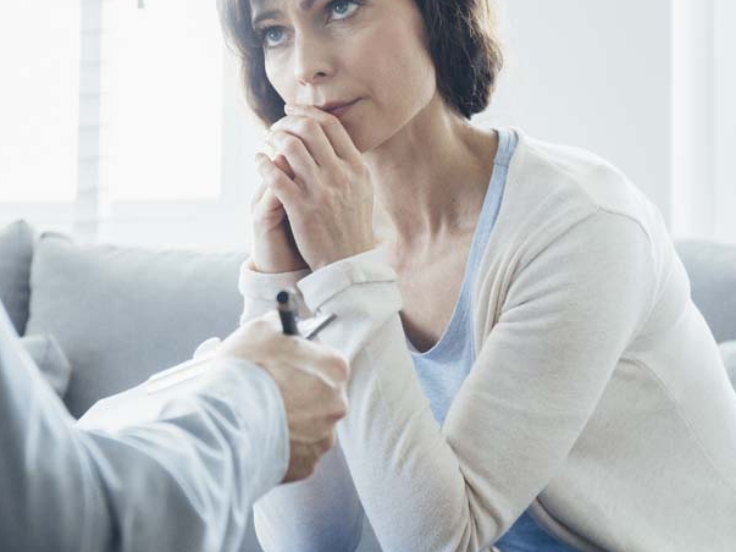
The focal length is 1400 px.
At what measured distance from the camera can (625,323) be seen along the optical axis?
4.88 ft

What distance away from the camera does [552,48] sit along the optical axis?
9.31ft

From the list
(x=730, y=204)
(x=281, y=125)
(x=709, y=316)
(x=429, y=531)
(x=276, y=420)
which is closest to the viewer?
(x=276, y=420)

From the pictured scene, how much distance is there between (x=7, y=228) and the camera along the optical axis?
2.50 m

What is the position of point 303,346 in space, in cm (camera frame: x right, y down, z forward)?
(-5, 5, 102)

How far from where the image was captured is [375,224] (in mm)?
1987

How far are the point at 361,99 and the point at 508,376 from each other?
426 millimetres

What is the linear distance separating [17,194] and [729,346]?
1834mm

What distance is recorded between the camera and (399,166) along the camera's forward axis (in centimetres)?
176

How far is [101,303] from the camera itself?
2.34m

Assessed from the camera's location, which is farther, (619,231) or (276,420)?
(619,231)

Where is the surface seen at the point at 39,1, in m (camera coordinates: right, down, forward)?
(-0.78, -0.65, 3.26)

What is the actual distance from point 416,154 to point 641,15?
4.00 ft

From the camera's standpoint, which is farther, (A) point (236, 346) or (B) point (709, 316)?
(B) point (709, 316)

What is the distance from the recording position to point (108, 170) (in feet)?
9.74

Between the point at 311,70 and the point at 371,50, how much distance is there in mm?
76

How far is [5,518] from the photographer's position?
679 mm

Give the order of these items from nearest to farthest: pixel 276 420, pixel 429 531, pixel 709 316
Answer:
pixel 276 420, pixel 429 531, pixel 709 316

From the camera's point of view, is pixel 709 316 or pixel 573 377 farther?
pixel 709 316

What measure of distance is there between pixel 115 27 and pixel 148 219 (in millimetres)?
452

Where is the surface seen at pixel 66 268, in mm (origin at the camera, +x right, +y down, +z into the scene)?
(-522, -13, 2400)

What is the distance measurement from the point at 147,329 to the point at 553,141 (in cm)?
98

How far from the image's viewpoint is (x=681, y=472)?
1.51m
